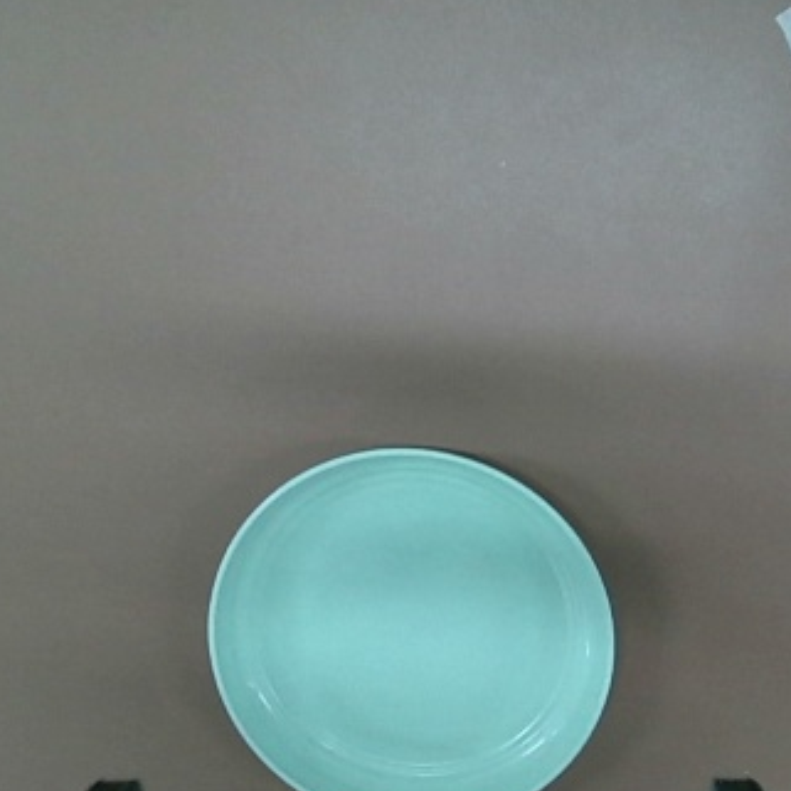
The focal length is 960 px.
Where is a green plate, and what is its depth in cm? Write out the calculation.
Location: (415, 624)
Opposite edges: (210, 638), (612, 638)
Span in pixels = 612 − 210 = 402 px
Real span ≈ 19.6 cm
Depth = focal length × real span / span in pixels = 960 × 19.6 / 402 = 46.8 cm
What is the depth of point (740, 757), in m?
0.493
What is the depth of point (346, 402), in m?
0.466
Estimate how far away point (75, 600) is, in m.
0.496
